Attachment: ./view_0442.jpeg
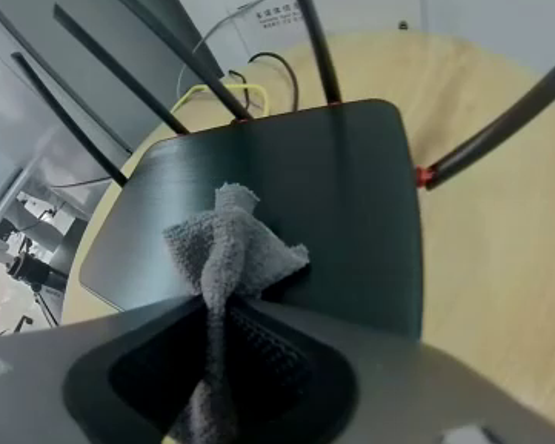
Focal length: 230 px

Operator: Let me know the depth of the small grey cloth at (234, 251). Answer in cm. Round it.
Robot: 11 cm
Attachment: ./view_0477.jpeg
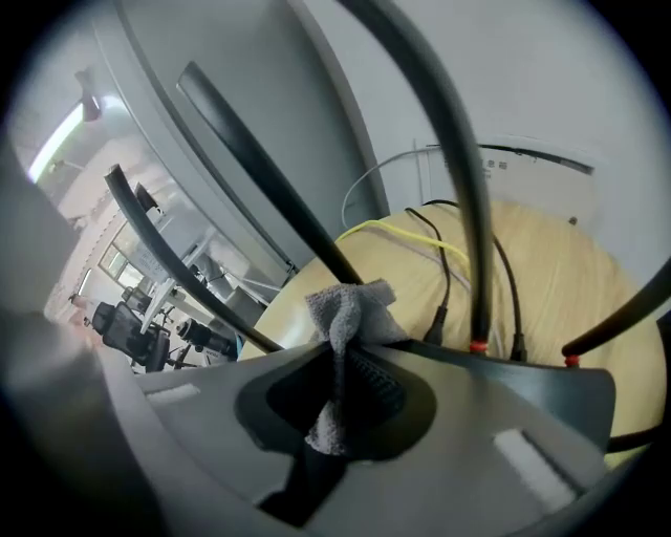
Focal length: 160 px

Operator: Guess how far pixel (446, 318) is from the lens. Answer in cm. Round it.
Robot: 13 cm
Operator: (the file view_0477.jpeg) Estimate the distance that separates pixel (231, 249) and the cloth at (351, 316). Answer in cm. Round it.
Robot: 25 cm
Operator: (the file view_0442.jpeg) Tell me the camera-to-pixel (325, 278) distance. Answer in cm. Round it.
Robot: 11 cm
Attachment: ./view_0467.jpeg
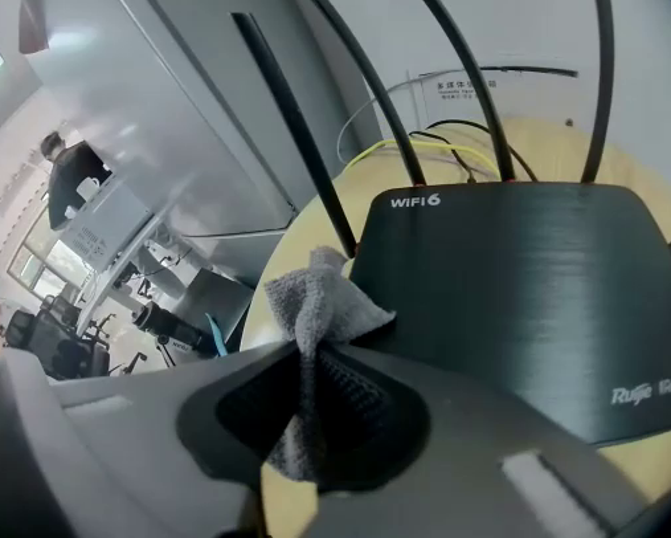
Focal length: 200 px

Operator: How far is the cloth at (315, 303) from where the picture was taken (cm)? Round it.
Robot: 11 cm
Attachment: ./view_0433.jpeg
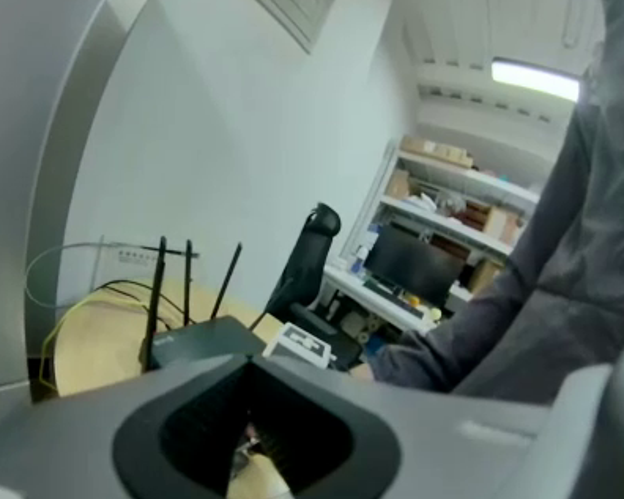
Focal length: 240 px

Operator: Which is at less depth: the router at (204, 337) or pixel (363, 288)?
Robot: the router at (204, 337)
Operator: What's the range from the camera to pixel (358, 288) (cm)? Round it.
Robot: 161 cm
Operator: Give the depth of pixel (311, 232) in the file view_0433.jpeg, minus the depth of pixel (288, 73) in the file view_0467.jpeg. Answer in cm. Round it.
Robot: 102 cm
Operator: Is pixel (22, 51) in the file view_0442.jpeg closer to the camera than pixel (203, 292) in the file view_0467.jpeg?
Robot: yes
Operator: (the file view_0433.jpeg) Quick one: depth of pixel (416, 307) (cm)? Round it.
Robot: 167 cm
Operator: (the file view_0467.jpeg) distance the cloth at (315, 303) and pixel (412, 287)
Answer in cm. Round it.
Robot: 6 cm
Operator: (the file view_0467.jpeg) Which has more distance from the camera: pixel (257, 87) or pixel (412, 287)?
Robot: pixel (257, 87)
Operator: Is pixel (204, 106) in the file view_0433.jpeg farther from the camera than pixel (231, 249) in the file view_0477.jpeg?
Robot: yes
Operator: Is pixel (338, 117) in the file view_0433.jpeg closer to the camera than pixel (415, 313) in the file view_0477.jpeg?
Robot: no
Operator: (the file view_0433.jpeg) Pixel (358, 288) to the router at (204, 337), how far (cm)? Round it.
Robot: 131 cm
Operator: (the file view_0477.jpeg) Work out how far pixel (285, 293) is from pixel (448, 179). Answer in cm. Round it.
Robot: 35 cm
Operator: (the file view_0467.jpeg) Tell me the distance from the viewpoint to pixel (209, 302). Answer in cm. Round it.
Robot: 60 cm
